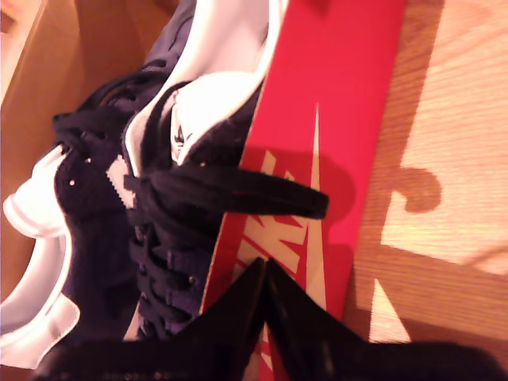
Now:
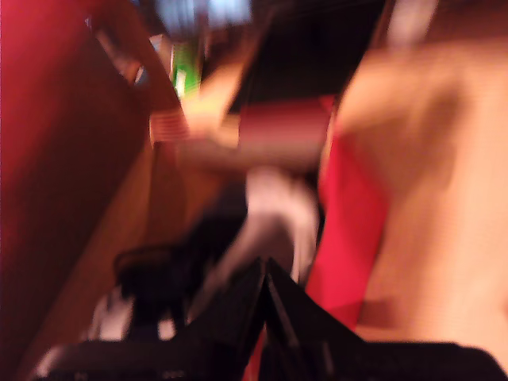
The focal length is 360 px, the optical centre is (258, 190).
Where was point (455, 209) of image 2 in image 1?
out of view
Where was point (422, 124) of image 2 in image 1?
out of view
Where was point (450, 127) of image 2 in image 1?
out of view
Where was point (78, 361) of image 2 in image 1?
on the gripper
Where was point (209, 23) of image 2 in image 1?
out of view
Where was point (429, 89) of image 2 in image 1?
out of view
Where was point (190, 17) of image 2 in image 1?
out of view
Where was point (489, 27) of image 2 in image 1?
out of view
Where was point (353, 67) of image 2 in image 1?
out of view
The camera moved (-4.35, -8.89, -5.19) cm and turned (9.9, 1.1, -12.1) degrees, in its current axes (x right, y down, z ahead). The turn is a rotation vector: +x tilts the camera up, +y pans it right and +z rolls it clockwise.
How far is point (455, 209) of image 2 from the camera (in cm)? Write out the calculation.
Same point in image 1: out of view, so can't triangulate
Depth ≈ 27.5 cm
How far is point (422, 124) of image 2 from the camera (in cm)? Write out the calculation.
Same point in image 1: out of view, so can't triangulate
Depth ≈ 32.7 cm
